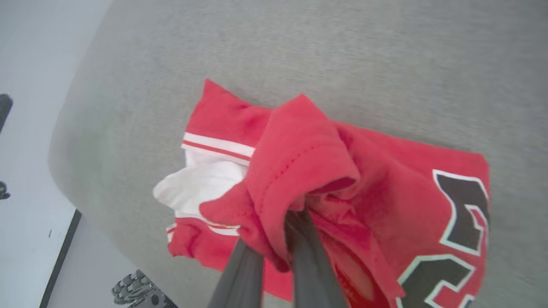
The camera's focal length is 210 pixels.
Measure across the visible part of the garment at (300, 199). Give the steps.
Physical size ≈ 23.3 cm
Endpoints: (186, 161), (485, 261)
Size in the image = √((485 − 186)² + (261 − 161)²) = 315 px
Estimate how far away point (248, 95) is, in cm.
22.1
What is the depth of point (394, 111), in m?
0.169
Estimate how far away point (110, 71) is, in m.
0.346
